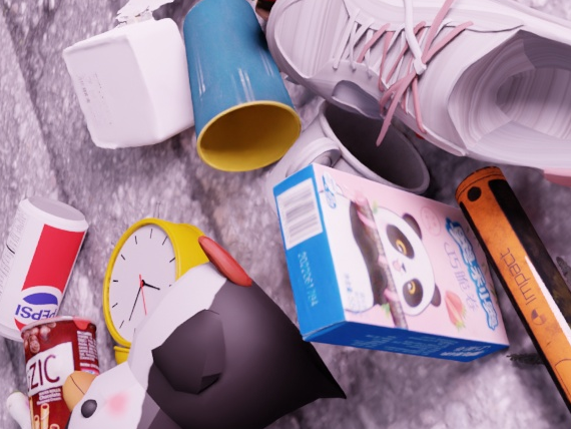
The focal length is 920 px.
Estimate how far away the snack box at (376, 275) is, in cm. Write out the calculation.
Opposite edges: (272, 187), (507, 346)
Physical size: about 15.6 cm
Size in the image = sqrt((507 - 272)^2 + (346 - 187)^2) = 284 px
Depth = focal length * physical size / size in the image = 920 * 15.6 / 284 = 50.5 cm
